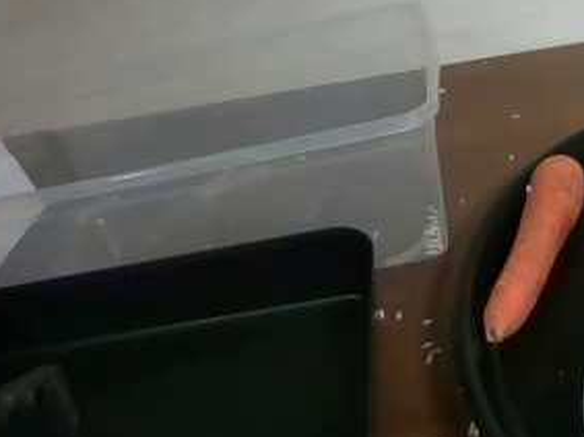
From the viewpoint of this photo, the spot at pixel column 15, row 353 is 419 millimetres away.
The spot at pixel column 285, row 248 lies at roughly 363 millimetres from the camera.
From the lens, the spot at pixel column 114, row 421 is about 354 millimetres away.
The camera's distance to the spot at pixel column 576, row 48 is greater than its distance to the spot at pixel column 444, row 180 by 106 millimetres.
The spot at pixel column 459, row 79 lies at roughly 564 millimetres from the camera.
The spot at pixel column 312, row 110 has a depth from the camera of 565 millimetres.
